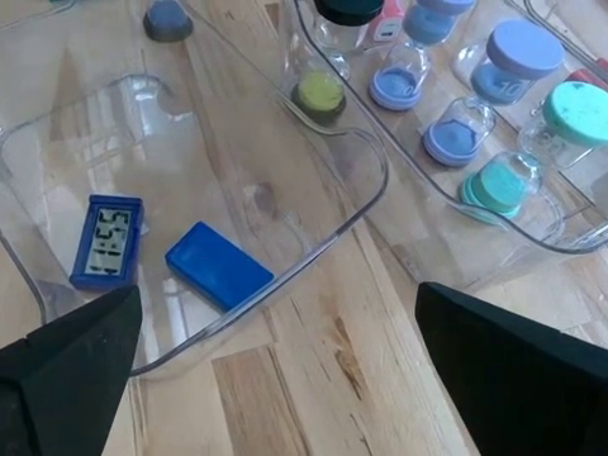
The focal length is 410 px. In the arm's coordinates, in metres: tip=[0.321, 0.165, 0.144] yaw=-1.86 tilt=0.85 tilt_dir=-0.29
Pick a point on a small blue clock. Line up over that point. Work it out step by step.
Small blue clock: at (104, 271)
Going straight down, the gripper lands at: (265, 382)
Offset right in the image ≈ -0.099 m
Offset up in the image ≈ 0.059 m
Image right, in the arm's axes = (cos(yaw), sin(yaw)) = (cos(-1.86), sin(-1.86)) = (-0.285, -0.958)
Image up, in the arm's axes = (-sin(yaw), cos(yaw)) = (0.958, -0.285)
Move = offset right × image right + offset up × image up = -0.099 × (-0.285, -0.958) + 0.059 × (0.958, -0.285) = (0.085, 0.078) m
Goal = tip + move = (0.321, 0.165) + (0.085, 0.078) = (0.406, 0.243) m
Distance to move = √(0.085² + 0.078²) = 0.115 m
Lined up before moving (within 0.02 m)? 0.115 ≥ 0.02, so no
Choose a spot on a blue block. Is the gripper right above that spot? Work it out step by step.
Blue block: at (205, 259)
Going straight down, the gripper lands at: (265, 382)
Offset right in the image ≈ -0.037 m
Offset up in the image ≈ 0.069 m
Image right, in the arm's axes = (cos(yaw), sin(yaw)) = (cos(-1.86), sin(-1.86)) = (-0.285, -0.958)
Image up, in the arm's axes = (-sin(yaw), cos(yaw)) = (0.958, -0.285)
Move = offset right × image right + offset up × image up = -0.037 × (-0.285, -0.958) + 0.069 × (0.958, -0.285) = (0.077, 0.016) m
Goal = tip + move = (0.321, 0.165) + (0.077, 0.016) = (0.398, 0.181) m
Distance to move = √(0.077² + 0.016²) = 0.079 m
Lined up (within 0.02 m)? 0.079 ≥ 0.02, so no
